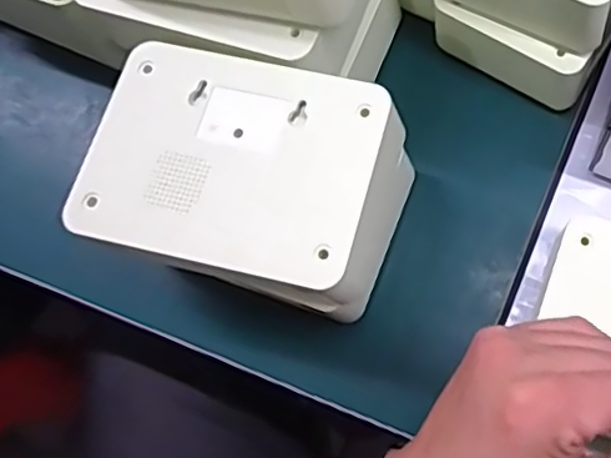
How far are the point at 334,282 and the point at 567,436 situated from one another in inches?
4.84

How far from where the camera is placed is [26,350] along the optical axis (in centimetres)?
80.5

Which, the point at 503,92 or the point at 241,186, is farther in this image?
the point at 503,92

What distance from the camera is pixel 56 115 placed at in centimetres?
50.9

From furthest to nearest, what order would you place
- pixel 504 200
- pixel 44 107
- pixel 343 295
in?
pixel 44 107 > pixel 504 200 > pixel 343 295

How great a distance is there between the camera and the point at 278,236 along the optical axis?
0.335m

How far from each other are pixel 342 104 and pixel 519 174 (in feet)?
0.476

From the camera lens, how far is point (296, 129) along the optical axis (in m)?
0.346

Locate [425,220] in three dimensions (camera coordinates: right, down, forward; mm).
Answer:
(75, -5, 427)

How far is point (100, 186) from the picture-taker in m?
0.366

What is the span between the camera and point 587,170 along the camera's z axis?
0.412 m

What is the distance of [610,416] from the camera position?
0.239m

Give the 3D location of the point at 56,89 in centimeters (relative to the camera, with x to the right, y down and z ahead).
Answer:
(-16.4, -9.9, 51.7)

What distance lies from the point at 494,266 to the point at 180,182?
0.614 ft

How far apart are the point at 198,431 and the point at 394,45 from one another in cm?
36.4

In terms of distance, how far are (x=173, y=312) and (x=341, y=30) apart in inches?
7.93

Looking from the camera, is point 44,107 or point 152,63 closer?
point 152,63

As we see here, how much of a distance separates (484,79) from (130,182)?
0.755 feet

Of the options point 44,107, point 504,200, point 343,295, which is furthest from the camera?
point 44,107

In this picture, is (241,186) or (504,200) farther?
(504,200)

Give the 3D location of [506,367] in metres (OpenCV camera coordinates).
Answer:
(0.074, 0.050, 0.255)

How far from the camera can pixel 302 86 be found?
0.349 metres

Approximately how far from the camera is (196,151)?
1.168ft
